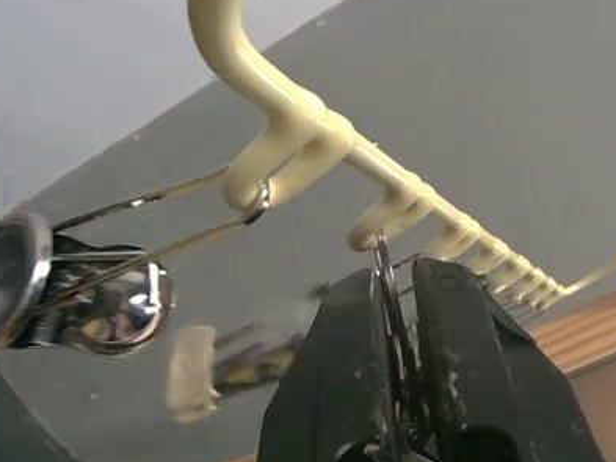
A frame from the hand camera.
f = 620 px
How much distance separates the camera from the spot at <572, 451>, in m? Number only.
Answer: 0.062
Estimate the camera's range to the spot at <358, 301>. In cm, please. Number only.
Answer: 8.8
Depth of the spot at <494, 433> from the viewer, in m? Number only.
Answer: 0.061
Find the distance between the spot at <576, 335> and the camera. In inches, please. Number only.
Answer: 17.8
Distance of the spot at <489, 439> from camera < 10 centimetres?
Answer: Yes.
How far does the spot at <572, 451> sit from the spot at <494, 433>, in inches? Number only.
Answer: 0.3
